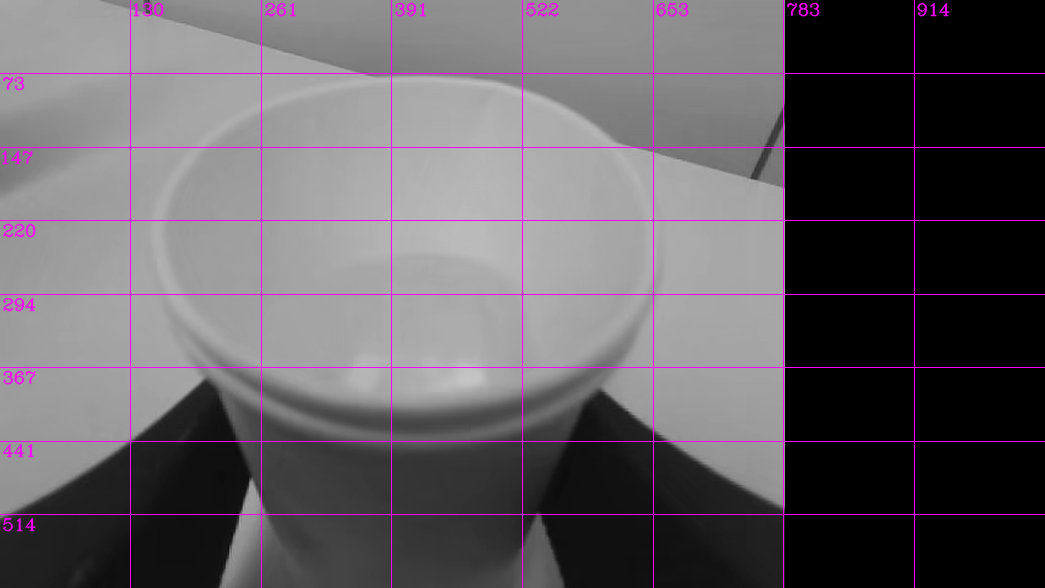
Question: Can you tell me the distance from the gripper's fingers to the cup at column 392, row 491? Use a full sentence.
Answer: The cup at column 392, row 491 lies roughly 47 millimetres from the fingertips.

